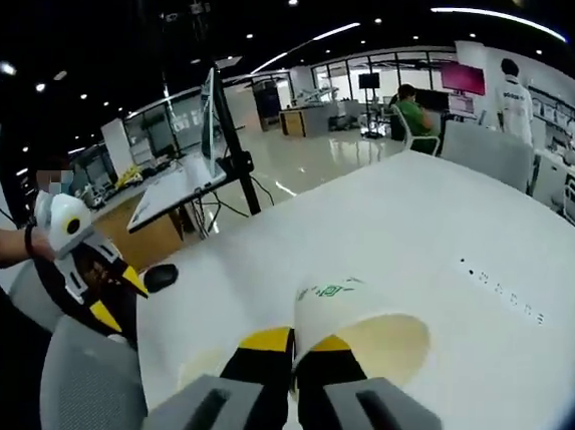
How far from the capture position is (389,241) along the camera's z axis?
15.63 inches

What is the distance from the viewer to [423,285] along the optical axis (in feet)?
0.94

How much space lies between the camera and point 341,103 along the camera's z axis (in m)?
4.47

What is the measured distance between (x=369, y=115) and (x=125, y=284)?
4811 mm

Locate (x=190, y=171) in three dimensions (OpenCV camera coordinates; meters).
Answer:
(-0.288, -0.130, 0.570)

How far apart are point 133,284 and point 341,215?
18.10 inches

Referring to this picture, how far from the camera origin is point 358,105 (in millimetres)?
4455

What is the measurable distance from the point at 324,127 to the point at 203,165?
4.48 meters

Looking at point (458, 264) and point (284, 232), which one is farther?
point (284, 232)

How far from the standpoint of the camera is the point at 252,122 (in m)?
5.60

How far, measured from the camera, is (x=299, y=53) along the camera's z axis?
4.42m

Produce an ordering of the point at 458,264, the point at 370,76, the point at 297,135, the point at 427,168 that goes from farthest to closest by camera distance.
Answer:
1. the point at 297,135
2. the point at 370,76
3. the point at 427,168
4. the point at 458,264

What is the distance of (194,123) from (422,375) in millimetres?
6316

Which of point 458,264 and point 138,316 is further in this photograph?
point 138,316

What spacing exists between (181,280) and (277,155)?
11.432 ft

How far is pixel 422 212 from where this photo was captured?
450mm

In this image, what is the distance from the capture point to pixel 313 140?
4230mm

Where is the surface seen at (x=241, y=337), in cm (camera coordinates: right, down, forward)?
(-7.3, 18.8, 28.1)

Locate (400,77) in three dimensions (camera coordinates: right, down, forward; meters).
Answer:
(2.568, -3.207, 3.567)

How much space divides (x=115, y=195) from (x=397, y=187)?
2.18m

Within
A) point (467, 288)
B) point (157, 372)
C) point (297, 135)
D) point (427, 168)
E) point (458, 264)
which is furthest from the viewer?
point (297, 135)

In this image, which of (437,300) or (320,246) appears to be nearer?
(437,300)

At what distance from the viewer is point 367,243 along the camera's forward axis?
0.41 meters
